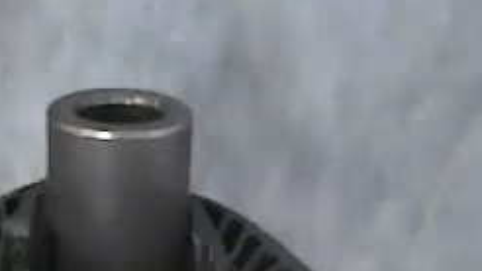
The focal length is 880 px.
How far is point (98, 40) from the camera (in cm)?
15.7
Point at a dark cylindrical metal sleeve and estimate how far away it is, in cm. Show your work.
Position in the image: (118, 175)
Opposite edges: (49, 237), (188, 240)
Apparent size = √((188 - 49)² + (240 - 237)²) = 139 px
Real size ≈ 1.8 cm
Distance from the camera = focal length · real size / apparent size = 880 · 1.8 / 139 = 11.4 cm
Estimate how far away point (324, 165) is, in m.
0.156
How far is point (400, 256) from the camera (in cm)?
15.5
